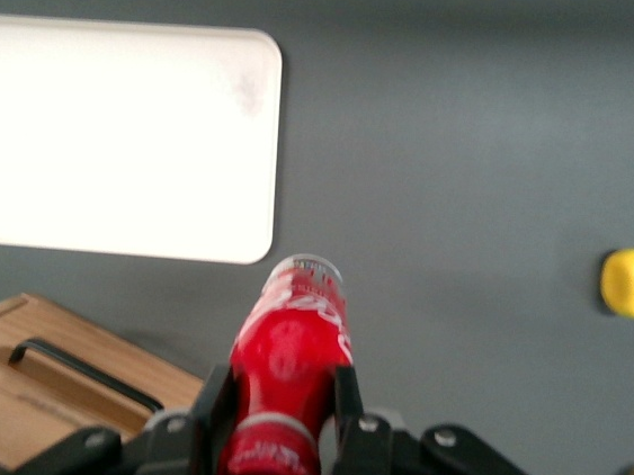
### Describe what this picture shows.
A black robot gripper holds a red bottle or can with white lettering above a grey surface, with a white rounded-corner panel, a wooden object with a dark handle and a small yellow object nearby.

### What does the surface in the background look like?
It is a plain, smooth grey surface.

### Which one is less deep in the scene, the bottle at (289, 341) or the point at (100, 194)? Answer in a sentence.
It looks like the bottle at (289, 341) is nearer.

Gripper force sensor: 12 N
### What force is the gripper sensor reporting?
12 N

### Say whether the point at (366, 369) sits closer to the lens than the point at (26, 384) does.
No

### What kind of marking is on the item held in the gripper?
White lettering

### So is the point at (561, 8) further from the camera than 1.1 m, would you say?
No

